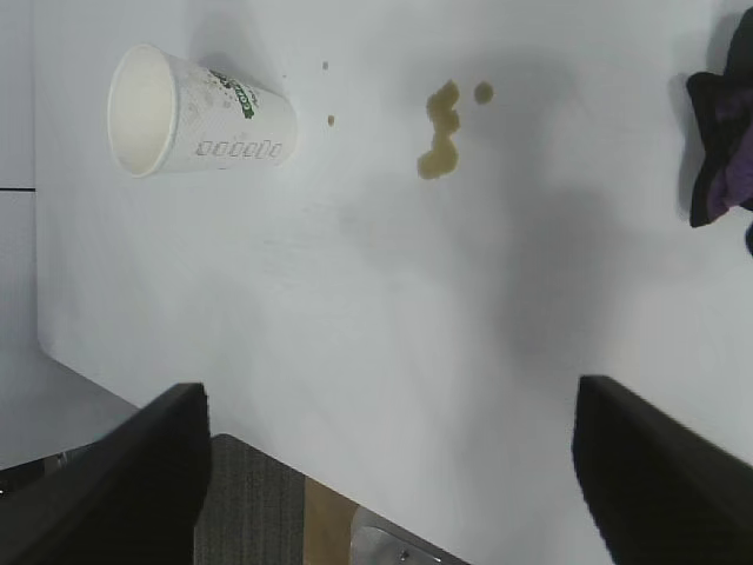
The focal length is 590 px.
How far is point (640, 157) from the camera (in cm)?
30.9
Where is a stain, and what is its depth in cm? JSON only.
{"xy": [438, 161], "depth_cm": 38.6}
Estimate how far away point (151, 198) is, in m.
0.61
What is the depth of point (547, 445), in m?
0.35
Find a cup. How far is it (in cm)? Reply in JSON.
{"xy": [179, 114], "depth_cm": 37.5}
